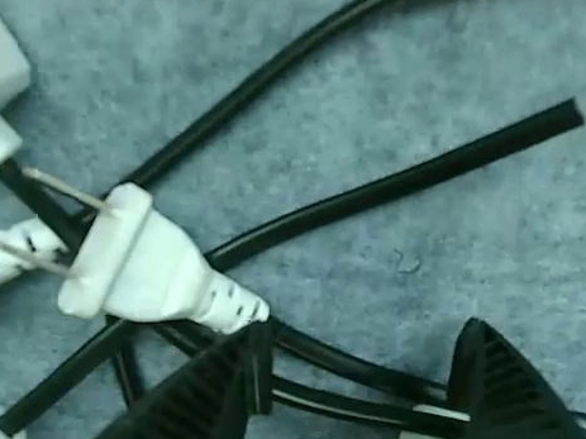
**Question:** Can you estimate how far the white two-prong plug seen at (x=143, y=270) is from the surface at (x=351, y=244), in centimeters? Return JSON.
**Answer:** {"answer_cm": 5.3}

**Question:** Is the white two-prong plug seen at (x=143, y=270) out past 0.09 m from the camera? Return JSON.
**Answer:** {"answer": true}

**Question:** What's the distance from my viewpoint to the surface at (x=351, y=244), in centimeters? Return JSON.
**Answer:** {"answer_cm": 14.8}

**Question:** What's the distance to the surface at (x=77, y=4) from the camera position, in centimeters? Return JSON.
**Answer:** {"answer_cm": 13.0}

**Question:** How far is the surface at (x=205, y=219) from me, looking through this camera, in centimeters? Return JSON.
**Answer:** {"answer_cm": 14.6}

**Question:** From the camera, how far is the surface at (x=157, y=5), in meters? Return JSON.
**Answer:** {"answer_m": 0.131}

